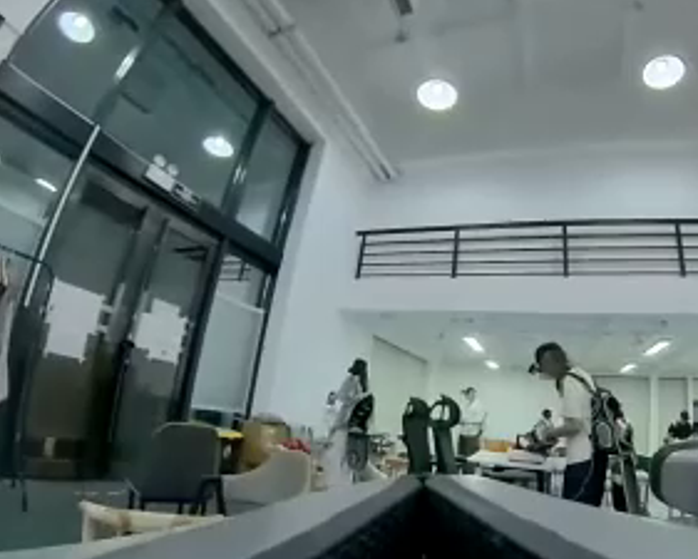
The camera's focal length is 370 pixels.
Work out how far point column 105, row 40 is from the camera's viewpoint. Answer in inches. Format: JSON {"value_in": 109.3}
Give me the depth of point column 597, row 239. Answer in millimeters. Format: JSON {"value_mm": 4018}
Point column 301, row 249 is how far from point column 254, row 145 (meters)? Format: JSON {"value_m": 1.370}
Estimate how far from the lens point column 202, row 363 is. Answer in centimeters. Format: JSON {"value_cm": 380.9}
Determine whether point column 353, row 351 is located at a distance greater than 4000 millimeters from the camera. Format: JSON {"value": true}
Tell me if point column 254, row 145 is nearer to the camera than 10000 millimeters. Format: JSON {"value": true}
